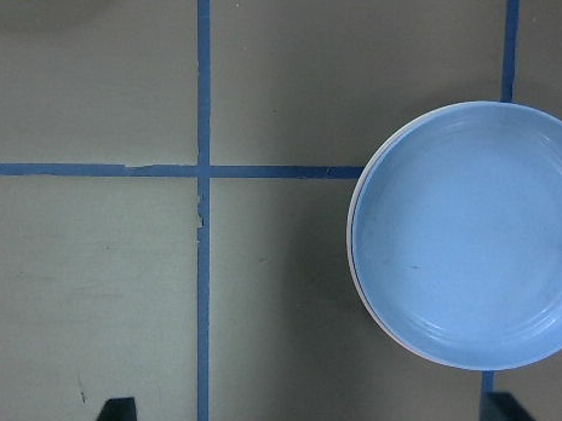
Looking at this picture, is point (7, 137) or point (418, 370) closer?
point (7, 137)

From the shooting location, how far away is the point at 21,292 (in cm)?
46.7

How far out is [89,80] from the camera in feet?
1.459

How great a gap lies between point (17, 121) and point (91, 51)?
83 mm

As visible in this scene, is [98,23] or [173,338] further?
[173,338]

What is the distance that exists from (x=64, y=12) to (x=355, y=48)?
23.2 cm

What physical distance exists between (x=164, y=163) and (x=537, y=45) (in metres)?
0.312

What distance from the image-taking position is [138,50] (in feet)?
1.453

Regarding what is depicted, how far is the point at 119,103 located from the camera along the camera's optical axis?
1.467 ft

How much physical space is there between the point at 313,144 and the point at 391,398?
0.227 m

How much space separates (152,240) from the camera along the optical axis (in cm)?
46.2

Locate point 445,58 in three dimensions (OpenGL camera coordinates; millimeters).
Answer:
(130, 121, -451)

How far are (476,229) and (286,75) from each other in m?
0.198

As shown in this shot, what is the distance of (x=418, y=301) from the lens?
1.526ft

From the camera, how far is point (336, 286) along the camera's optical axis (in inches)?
18.60

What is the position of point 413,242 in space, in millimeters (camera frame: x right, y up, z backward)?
(108, -26, -461)

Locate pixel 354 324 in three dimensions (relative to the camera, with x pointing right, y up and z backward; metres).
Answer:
(0.062, -0.097, -0.477)

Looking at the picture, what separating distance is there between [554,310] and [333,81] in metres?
0.255

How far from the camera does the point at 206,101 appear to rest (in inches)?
17.69

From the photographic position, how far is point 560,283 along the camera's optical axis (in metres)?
0.461

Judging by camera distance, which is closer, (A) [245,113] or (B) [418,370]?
(A) [245,113]
